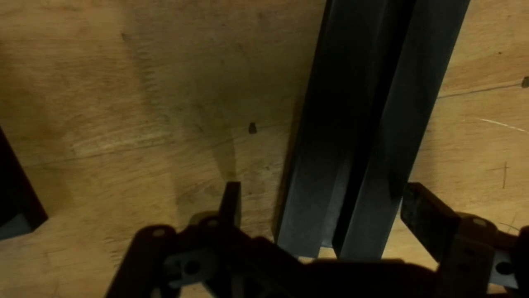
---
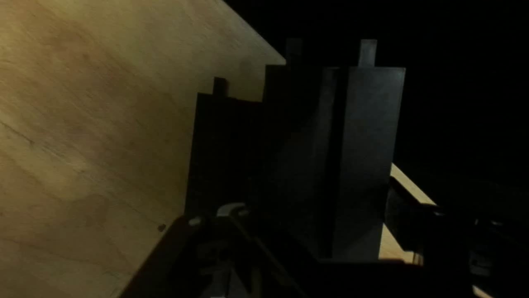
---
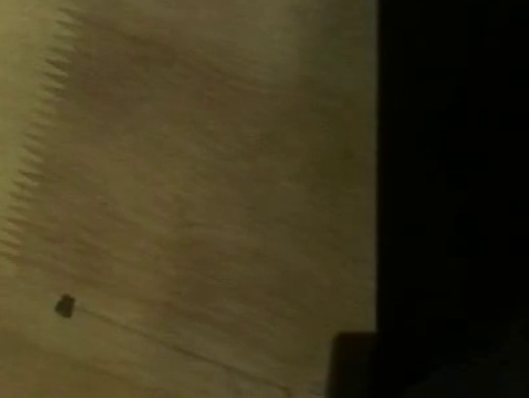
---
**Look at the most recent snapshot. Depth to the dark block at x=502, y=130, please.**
The dark block at x=502, y=130 appears at a camera distance of 5.5 inches.

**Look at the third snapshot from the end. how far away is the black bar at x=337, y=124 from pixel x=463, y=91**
distance from pixel x=463, y=91 to the black bar at x=337, y=124 is roughly 3.0 inches

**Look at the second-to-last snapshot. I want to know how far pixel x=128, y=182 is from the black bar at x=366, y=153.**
The direct distance between pixel x=128, y=182 and the black bar at x=366, y=153 works out to 6.1 inches.

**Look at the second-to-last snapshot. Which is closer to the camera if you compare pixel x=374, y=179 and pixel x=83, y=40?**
Between pixel x=374, y=179 and pixel x=83, y=40, the one that comes first in depth is pixel x=374, y=179.

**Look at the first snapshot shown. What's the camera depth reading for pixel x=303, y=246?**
In camera coordinates, pixel x=303, y=246 has a depth of 7.0 inches.

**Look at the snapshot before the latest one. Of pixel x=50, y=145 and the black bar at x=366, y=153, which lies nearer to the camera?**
Between pixel x=50, y=145 and the black bar at x=366, y=153, the one that comes first in depth is the black bar at x=366, y=153.

